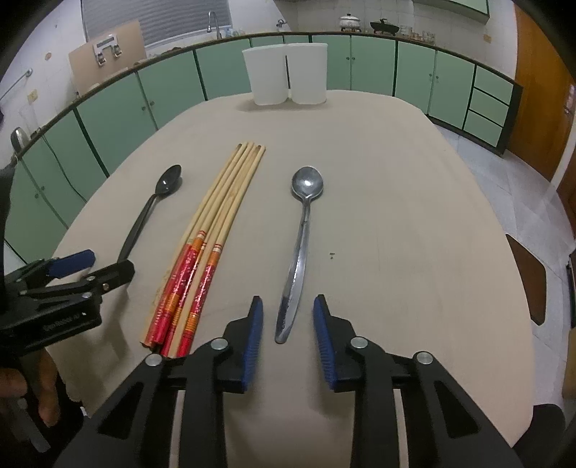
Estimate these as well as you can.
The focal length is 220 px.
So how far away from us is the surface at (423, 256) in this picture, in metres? 0.140 metres.
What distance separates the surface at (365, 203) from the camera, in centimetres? 17.6 centimetres.
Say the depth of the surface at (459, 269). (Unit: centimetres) 12.9 centimetres.
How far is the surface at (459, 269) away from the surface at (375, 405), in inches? 5.3 inches.
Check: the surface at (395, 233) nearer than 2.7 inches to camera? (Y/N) N.
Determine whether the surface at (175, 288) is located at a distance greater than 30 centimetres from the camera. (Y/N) N.
